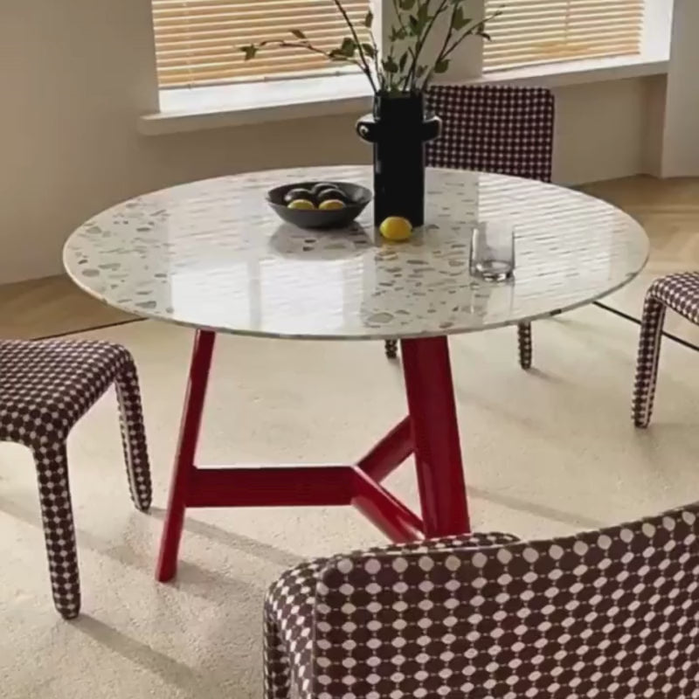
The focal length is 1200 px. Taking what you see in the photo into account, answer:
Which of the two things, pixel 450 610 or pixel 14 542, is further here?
pixel 14 542

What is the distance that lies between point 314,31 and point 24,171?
118cm

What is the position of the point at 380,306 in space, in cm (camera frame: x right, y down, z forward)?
(5, -7, 193)

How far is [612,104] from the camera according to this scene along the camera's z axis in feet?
16.8

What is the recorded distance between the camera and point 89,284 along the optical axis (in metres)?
2.03

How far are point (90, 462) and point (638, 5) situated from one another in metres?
3.36

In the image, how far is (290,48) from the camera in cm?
438

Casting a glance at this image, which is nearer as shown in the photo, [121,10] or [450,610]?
[450,610]

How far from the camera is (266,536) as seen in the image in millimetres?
2543

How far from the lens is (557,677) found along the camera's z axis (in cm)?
118

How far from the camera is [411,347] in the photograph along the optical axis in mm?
2023

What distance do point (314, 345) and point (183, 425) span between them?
47.4 inches

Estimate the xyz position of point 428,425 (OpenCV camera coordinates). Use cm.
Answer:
(14, 13, 207)

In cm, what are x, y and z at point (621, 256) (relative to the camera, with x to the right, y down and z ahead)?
(49, -17, 213)

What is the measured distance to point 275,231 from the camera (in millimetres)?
2297

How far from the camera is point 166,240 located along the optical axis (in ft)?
7.37

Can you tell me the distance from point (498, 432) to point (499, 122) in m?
0.85

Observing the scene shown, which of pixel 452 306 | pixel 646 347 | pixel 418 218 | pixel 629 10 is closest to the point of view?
pixel 452 306

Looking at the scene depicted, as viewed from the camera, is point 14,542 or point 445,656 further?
point 14,542

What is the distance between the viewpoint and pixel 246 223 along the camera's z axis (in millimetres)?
2350

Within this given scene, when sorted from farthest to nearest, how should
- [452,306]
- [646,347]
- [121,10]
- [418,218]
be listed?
[121,10] → [646,347] → [418,218] → [452,306]

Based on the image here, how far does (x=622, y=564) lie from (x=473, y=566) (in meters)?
0.15

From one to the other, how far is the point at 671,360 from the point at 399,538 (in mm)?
1472
